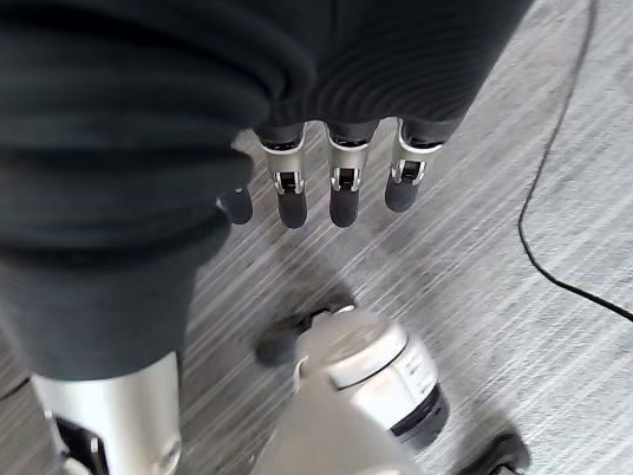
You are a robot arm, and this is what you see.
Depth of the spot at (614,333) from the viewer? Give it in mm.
Estimated at 591 millimeters.
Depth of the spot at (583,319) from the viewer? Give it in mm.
Estimated at 592 millimeters.
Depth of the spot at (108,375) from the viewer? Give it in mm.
Estimated at 61 millimeters.
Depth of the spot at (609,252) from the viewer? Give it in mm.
Estimated at 591 millimeters.
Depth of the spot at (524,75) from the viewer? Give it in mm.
Estimated at 595 millimeters.
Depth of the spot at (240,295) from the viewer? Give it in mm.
Estimated at 599 millimeters.
